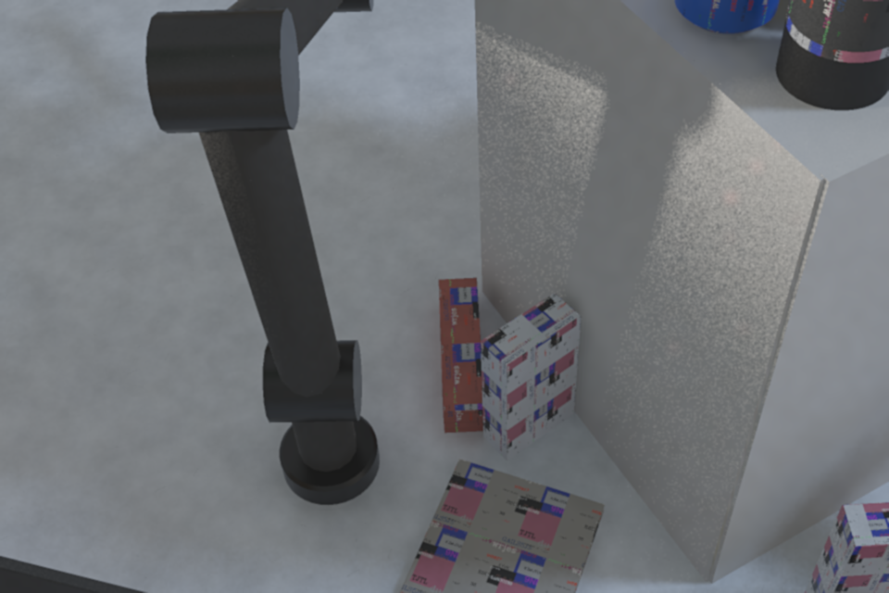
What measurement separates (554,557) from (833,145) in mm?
565

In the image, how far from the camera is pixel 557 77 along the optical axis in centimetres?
100.3

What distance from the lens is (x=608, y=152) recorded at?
974mm

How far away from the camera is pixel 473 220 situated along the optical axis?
4.875 ft

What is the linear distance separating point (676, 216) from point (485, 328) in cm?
48.7

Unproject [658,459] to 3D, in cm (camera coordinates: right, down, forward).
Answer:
(20.7, 15.7, 114.1)

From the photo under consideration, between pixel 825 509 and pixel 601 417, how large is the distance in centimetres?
23.9

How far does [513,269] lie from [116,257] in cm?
51.9

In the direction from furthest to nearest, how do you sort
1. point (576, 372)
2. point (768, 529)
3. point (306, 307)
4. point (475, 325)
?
point (475, 325), point (576, 372), point (768, 529), point (306, 307)

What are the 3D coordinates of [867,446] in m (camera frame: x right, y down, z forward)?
(0.398, 0.141, 1.113)

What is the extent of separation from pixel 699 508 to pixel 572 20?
468 millimetres

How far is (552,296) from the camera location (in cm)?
117.9

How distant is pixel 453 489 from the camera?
1.226 m

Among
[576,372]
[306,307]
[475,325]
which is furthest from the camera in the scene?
[475,325]

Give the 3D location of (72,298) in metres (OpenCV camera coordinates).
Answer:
(-0.450, 0.003, 1.430)

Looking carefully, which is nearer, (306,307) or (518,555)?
(306,307)

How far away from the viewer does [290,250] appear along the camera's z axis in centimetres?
91.8

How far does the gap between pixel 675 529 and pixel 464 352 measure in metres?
0.297

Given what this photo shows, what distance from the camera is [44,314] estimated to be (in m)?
1.416

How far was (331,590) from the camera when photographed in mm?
1171

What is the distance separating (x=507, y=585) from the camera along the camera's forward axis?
115.5cm

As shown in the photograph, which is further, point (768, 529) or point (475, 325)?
point (475, 325)

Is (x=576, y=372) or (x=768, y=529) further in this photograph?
(x=576, y=372)
